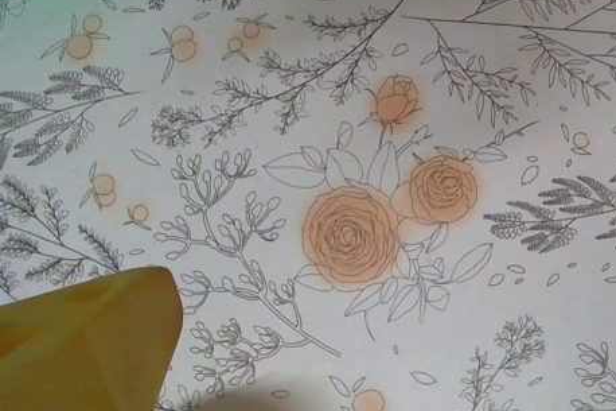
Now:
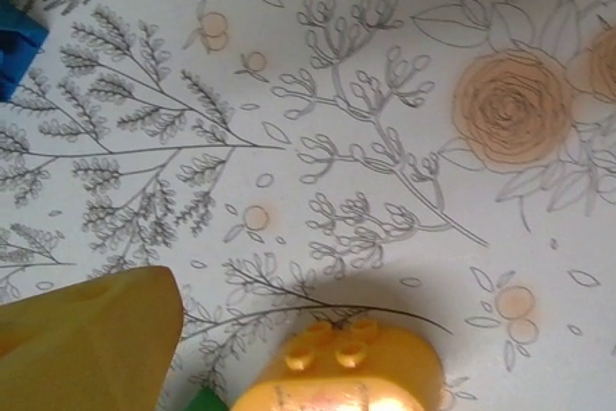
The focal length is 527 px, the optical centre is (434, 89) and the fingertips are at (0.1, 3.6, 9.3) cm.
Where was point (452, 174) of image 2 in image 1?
[307, 296]
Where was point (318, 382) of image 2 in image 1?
out of view
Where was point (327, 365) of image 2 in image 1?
out of view
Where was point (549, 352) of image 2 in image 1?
out of view
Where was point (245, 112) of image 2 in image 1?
[133, 257]
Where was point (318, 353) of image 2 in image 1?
out of view
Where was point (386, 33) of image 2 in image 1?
[244, 180]
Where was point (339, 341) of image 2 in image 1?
out of view
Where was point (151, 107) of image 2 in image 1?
[54, 259]
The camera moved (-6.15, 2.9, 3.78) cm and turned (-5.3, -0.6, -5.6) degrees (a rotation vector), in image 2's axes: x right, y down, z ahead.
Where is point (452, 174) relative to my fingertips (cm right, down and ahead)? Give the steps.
Same point in image 1: (307, 296)
Lens distortion: small
With the camera's turn undone = (307, 296) rotated by (5.3, 0.6, 5.6) degrees = (300, 229)
Disparity in x = 300 − 452 = -152 px
Pixels from centre = 300 − 434 = -134 px
Depth = (focal length × move right − pixels from centre × move ahead) / disparity = (527 × (-6.15) − (-134) × 3.78) / (-152) = (-3241.05 − (-506.52)) / (-152) = -2734.53 / (-152) = 18.0 cm
Right of the camera = (x − centre x) × depth / focal length = (452 − 434) × 18.0 / 527 = 0.6 cm
Down from the camera = (y − centre y) × depth / focal length = (174 − 89) × 18.0 / 527 = 2.9 cm
Offset = (right, down, depth) − fingertips = (0.6, 2.9, 18.0) − (0.1, 3.6, 9.3) = (0.5, -0.7, 8.7) cm
If I closed now, would that point be between the fingertips? no
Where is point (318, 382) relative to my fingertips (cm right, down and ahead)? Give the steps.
Same point in image 1: out of view, so can't triangulate
Estimated depth ≈ 15.1 cm
Right of the camera = (x − centre x) × depth / focal length = (318 − 434) × 15.1 / 527 = -3.3 cm
Down from the camera = (y − centre y) × depth / focal length = (382 − 89) × 15.1 / 527 = 8.4 cm
Offset = (right, down, depth) − fingertips = (-3.3, 8.4, 15.1) − (0.1, 3.6, 9.3) = (-3.4, 4.8, 5.8) cm
If I closed now, would that point be between the fingertips? no
